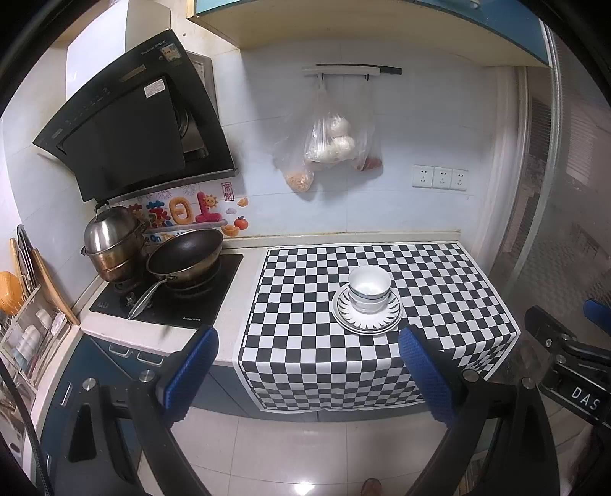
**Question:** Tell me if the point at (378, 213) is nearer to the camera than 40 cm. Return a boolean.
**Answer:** false

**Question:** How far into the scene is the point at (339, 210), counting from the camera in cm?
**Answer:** 101.8 cm

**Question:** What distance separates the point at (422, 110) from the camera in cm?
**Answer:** 72.7 cm

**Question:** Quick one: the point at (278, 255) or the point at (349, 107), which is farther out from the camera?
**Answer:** the point at (278, 255)

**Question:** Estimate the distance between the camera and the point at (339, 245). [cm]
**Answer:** 107.7 cm

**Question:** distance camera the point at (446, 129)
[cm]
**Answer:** 76.0 cm

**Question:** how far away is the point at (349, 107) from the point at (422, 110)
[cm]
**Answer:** 31.1 cm

